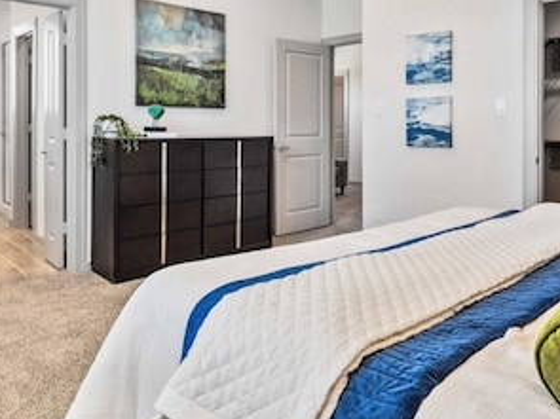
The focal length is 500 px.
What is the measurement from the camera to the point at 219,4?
14.7 ft

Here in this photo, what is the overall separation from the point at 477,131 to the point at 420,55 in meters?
0.80

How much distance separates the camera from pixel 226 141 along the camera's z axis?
427cm

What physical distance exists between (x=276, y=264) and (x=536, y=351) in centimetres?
81

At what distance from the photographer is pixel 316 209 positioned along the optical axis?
5.68m

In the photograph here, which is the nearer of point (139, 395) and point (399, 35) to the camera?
point (139, 395)

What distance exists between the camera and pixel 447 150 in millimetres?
3964

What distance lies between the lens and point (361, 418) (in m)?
0.88

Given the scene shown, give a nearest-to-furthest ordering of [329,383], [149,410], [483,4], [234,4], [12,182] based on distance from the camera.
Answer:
[329,383]
[149,410]
[483,4]
[234,4]
[12,182]

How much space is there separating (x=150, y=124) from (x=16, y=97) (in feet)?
6.37

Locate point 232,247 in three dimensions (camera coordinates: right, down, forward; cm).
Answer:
(-41, 30, 452)

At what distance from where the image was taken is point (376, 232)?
1.96 meters

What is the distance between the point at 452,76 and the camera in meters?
3.84

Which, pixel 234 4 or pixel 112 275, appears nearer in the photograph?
pixel 112 275

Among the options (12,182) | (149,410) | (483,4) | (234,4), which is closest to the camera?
(149,410)

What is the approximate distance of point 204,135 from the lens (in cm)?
459

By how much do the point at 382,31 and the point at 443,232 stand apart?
2928 mm

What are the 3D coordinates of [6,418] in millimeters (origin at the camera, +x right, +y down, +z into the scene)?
(-1063, 791, 2129)

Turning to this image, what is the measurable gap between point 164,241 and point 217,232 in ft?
1.64

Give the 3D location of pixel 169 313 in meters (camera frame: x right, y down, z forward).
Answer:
(-0.28, 0.25, 1.33)

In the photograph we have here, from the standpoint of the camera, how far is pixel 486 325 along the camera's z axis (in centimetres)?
111

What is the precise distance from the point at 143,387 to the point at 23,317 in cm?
208

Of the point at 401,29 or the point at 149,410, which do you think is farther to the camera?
the point at 401,29
